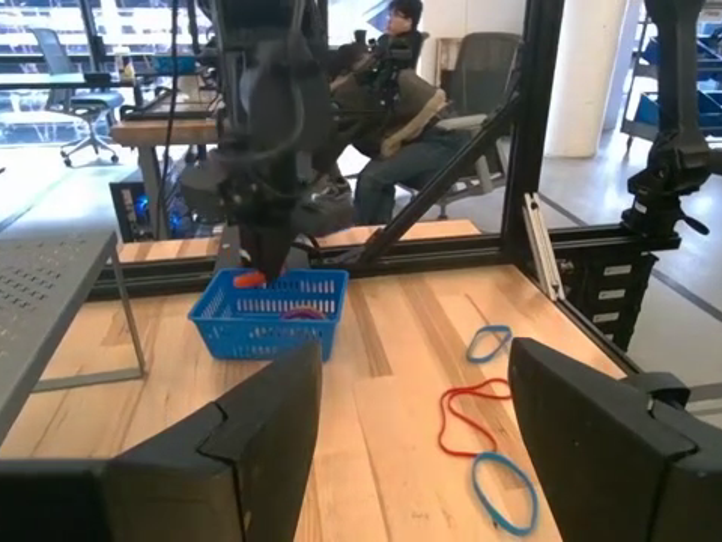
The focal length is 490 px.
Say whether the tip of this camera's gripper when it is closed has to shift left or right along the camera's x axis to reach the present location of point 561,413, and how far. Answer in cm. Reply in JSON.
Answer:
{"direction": "right", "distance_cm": 2.0}

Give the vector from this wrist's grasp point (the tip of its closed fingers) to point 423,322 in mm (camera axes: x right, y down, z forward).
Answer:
(61, 42, 470)

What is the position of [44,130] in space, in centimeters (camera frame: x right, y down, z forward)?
(-243.2, -108.0, 380.3)

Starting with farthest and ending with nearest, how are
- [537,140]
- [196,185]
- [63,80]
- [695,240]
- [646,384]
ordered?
1. [63,80]
2. [695,240]
3. [537,140]
4. [646,384]
5. [196,185]

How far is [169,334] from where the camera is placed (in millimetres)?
563

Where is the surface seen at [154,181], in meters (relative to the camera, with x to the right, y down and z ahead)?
(-0.764, -0.331, 1.825)

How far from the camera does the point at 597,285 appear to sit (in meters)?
0.748

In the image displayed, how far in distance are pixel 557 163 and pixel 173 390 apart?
4.259 m

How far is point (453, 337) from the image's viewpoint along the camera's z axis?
548mm

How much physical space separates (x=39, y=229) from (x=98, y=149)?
1.176 m

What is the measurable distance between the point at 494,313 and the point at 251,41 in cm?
40.2

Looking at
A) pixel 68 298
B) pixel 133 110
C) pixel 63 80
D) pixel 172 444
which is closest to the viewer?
pixel 172 444

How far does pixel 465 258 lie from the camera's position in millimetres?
707

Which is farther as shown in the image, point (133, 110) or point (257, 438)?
point (133, 110)

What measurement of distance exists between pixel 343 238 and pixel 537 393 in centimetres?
72.2

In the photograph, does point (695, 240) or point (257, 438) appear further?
point (695, 240)

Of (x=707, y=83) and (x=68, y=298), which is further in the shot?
(x=707, y=83)

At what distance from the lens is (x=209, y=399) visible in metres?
0.463

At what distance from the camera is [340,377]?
49.1cm

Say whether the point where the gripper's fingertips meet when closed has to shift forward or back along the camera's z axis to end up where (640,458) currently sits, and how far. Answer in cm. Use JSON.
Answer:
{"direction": "back", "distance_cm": 4.7}

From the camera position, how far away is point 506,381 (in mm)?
477

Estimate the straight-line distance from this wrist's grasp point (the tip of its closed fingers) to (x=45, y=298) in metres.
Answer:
0.312

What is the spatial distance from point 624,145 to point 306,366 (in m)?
5.169

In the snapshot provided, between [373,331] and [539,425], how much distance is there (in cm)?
47.3

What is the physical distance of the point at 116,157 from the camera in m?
3.956

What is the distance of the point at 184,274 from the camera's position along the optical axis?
0.671 metres

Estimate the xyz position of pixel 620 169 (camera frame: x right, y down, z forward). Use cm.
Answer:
(216.5, -84.7, 398.0)
